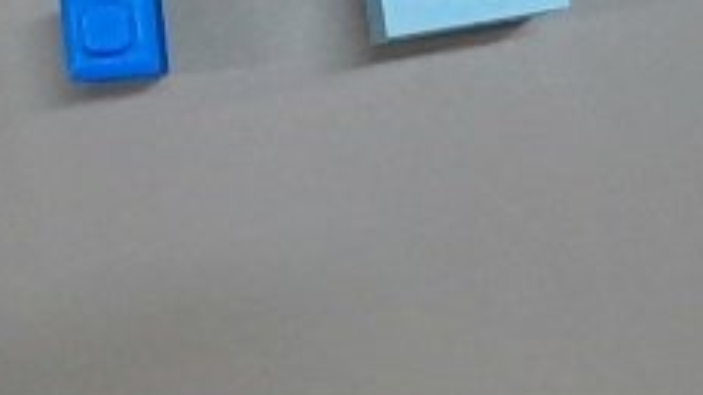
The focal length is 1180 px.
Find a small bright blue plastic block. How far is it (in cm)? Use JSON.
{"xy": [111, 22], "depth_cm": 56.2}
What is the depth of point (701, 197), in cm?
65.9
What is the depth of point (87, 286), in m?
0.658
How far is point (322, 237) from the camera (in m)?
0.657
